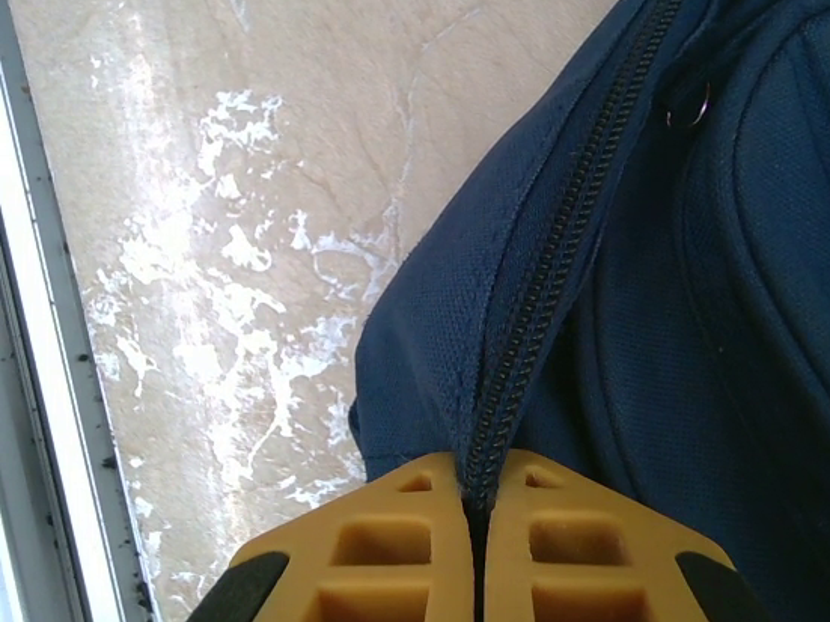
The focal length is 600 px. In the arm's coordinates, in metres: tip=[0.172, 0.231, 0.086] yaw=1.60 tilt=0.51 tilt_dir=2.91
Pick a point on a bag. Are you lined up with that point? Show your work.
Bag: at (784, 303)
Spot straight below the gripper: (447, 395)
Gap right in the picture ~ 0.066 m
Gap up in the picture ~ 0.027 m
Picture right, in the arm's axes = (cos(yaw), sin(yaw)) = (cos(1.60), sin(1.60)) = (-0.029, 1.000)
Picture up, in the arm's axes = (-sin(yaw), cos(yaw)) = (-1.000, -0.029)
Move = gap right * picture right + gap up * picture up = 0.066 * (-0.029, 1.000) + 0.027 * (-1.000, -0.029) = (-0.029, 0.065) m
Target = tip + move = (0.172, 0.231) + (-0.029, 0.065) = (0.143, 0.296) m
Distance to move = sqrt((-0.029)**2 + 0.065**2) = 0.071 m
Lined up (within 0.02 m)? 0.071 >= 0.02, so no
